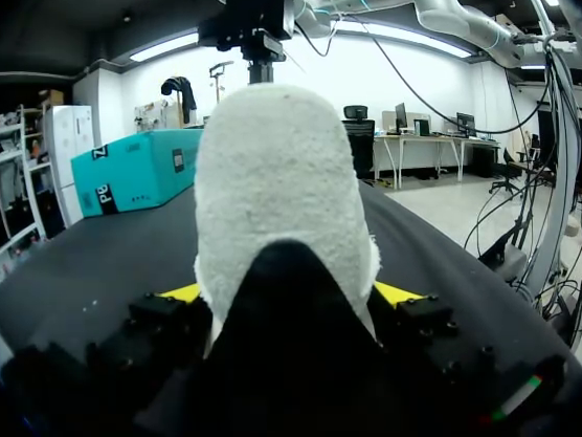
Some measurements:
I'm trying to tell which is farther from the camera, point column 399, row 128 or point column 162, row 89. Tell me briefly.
Point column 399, row 128.

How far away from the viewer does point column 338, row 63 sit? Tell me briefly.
About 8.7 ft.

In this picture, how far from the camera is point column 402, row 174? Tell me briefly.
Approximately 10.7 ft.

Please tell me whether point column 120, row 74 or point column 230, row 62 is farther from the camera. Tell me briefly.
It's point column 120, row 74.

